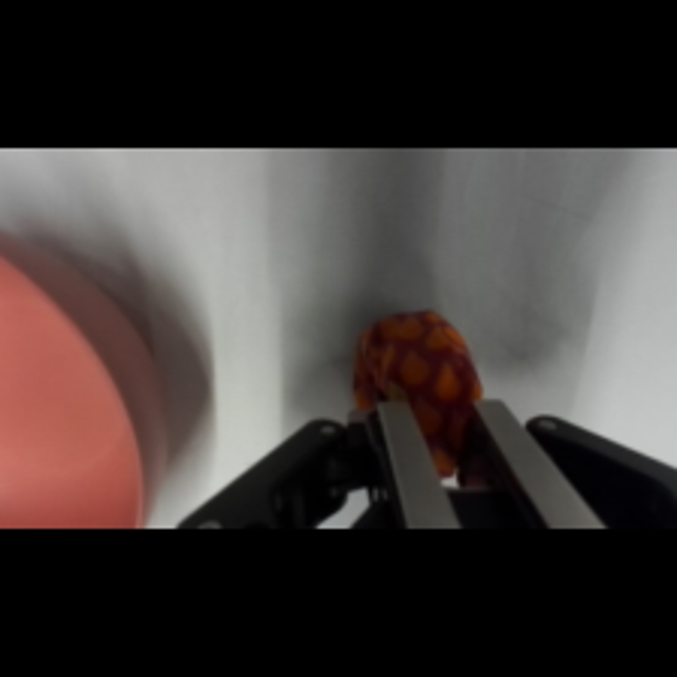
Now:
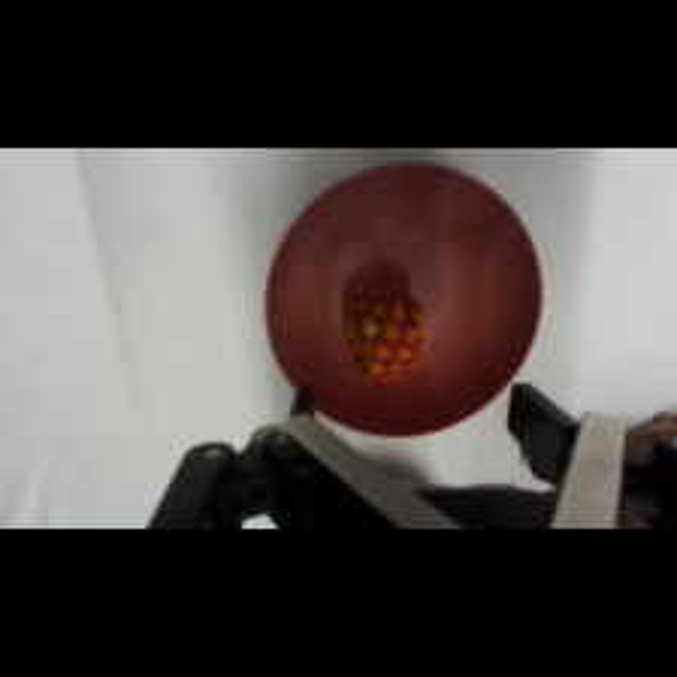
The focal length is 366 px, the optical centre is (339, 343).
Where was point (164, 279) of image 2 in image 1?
out of view
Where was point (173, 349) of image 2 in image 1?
out of view
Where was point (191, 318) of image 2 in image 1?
out of view
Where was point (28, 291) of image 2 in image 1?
out of view
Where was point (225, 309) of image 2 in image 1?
out of view
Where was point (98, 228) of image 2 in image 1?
out of view
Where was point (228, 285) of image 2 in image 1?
out of view
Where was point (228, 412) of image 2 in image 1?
out of view
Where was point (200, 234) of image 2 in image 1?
out of view
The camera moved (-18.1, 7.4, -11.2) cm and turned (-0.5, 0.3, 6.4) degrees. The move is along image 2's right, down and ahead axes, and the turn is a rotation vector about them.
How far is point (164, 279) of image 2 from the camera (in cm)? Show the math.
Match in image 1: out of view, so can't triangulate
Depth: about 27.9 cm
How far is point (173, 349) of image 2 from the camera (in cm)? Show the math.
Match in image 1: out of view, so can't triangulate
Depth: about 29.3 cm
